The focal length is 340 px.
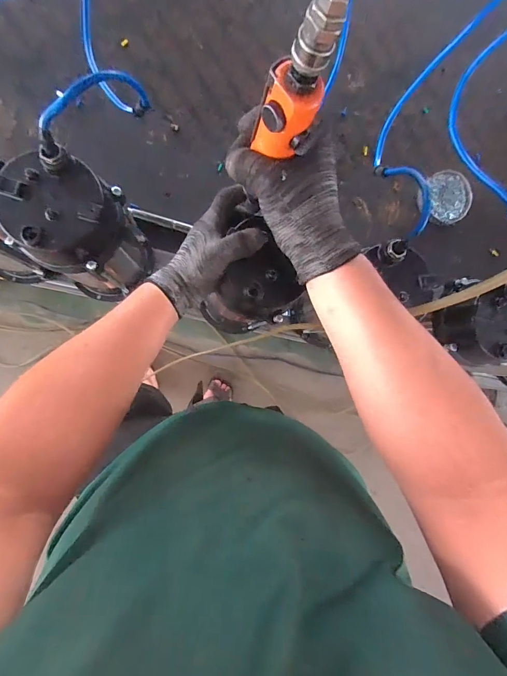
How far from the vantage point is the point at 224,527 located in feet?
0.80

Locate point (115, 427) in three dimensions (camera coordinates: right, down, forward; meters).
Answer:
(-0.128, 0.083, 0.319)

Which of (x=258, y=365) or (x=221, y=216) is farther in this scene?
(x=258, y=365)

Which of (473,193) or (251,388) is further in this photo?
(251,388)

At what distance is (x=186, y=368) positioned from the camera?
143.3 cm

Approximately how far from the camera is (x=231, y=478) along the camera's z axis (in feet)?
0.93

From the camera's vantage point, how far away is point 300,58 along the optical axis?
0.21 metres

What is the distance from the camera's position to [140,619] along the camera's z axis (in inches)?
6.98

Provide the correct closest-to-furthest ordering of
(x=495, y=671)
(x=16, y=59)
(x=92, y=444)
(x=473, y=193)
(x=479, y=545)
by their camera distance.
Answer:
(x=495, y=671) < (x=479, y=545) < (x=92, y=444) < (x=16, y=59) < (x=473, y=193)

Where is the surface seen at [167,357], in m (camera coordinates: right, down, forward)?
(-0.330, 0.075, 1.325)

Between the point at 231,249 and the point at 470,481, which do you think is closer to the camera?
the point at 470,481

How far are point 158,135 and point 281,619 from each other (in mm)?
703

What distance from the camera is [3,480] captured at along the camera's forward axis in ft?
0.75

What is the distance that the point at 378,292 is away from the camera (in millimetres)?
301

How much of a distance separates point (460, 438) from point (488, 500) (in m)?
0.04

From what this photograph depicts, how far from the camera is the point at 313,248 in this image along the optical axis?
0.30 meters

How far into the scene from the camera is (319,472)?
1.056ft

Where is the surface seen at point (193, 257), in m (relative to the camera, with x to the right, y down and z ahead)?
(-0.066, -0.089, 0.381)

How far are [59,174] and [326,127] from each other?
54.7cm

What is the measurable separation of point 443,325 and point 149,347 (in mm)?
398

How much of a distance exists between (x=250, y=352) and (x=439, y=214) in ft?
2.79

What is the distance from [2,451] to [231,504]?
0.17 meters

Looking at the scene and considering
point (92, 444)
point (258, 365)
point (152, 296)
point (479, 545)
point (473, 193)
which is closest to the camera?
point (479, 545)
